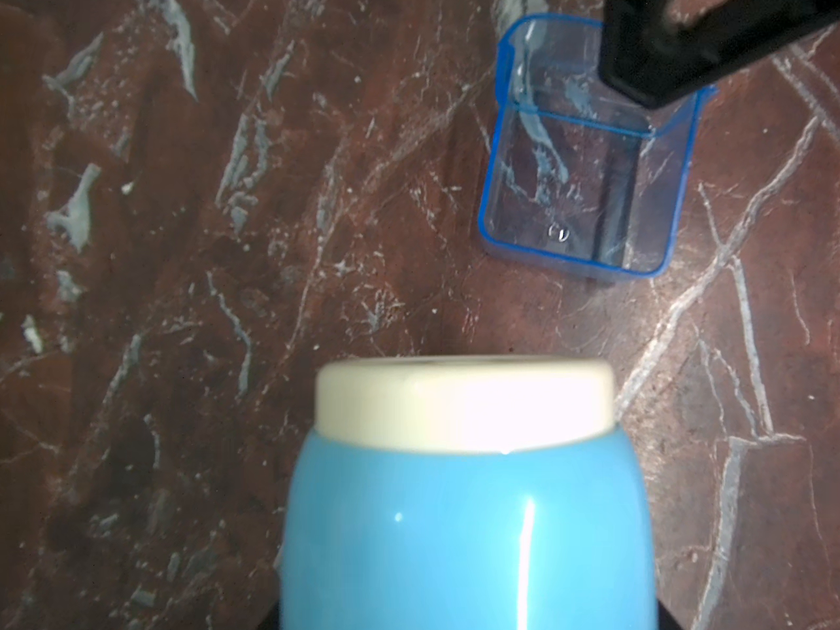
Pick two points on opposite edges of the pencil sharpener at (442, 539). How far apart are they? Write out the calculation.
Real size ≈ 5.1 cm
Opposite edges: (284, 539), (652, 539)
Size in the image = 652 - 284 = 368 px
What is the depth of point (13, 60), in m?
0.142
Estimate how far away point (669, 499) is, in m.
0.135
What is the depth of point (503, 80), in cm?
14.3
